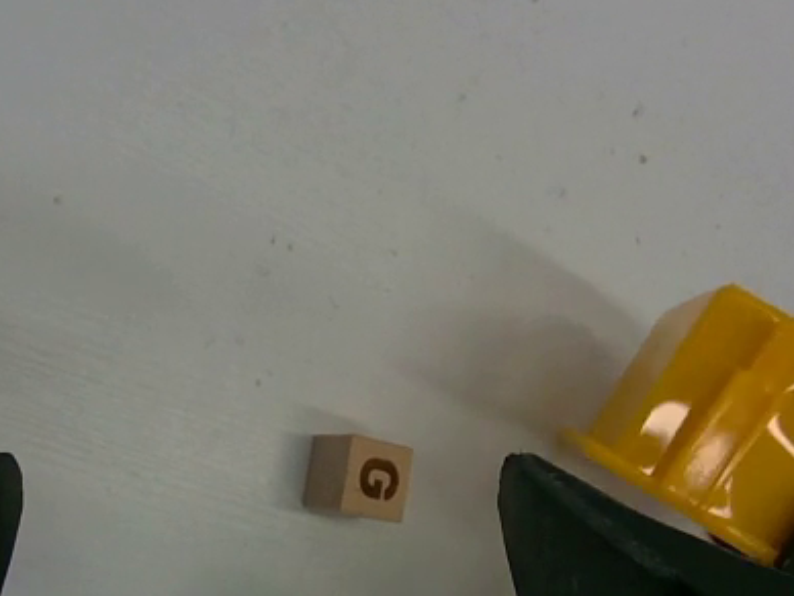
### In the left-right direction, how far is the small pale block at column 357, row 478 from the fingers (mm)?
Probably 32 mm to the right.

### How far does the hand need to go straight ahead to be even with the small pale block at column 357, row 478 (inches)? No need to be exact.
Estimated 4 in.

